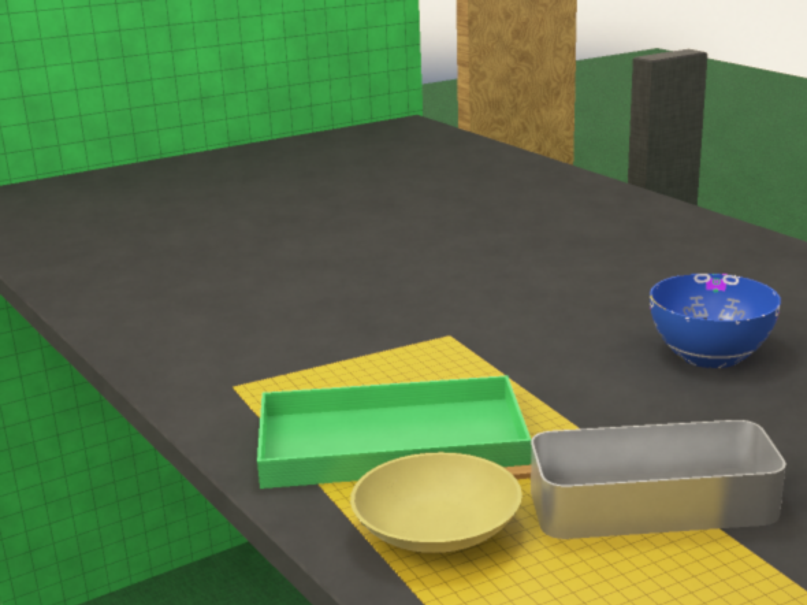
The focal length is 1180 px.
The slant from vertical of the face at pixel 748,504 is 0 degrees.
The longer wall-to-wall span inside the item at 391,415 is 0.22 metres.
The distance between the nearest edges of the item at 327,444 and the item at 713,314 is 0.17 metres.
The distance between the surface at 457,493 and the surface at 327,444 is 0.15 metres.
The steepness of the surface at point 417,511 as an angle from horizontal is 0 degrees.
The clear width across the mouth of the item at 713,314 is 0.12 metres.
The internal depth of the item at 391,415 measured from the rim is 0.02 metres.
